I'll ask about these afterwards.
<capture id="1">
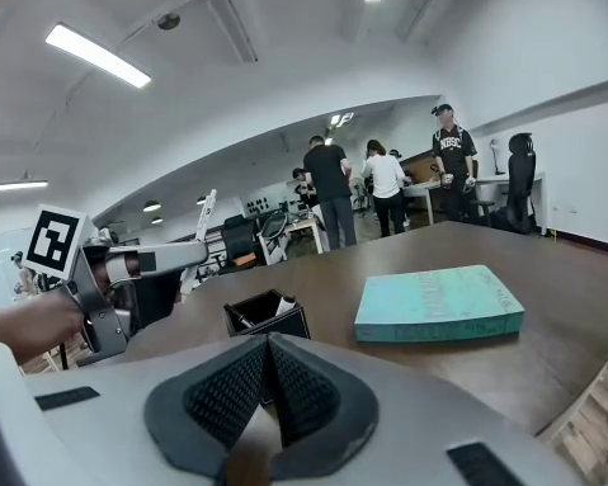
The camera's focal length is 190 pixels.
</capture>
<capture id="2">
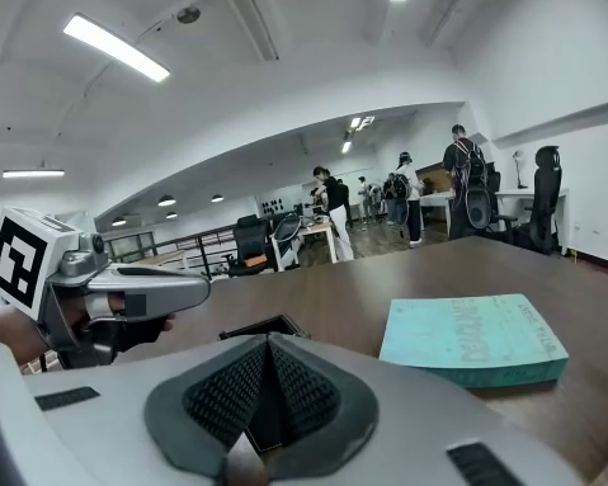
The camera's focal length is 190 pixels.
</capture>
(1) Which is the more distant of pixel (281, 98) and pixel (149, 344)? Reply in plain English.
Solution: The farther one is pixel (281, 98).
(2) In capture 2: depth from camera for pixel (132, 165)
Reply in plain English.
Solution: I'd say 2.67 m.
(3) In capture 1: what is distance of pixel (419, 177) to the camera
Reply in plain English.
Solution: That's 4.06 m.
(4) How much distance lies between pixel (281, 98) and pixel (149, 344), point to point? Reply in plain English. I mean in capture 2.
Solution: About 3.12 m, straight-line.
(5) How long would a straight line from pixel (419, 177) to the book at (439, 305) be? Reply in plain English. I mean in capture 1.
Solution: Best guess: 4.79 m.
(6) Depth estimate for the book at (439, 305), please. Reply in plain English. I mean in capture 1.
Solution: Roughly 0.27 m from the viewpoint.
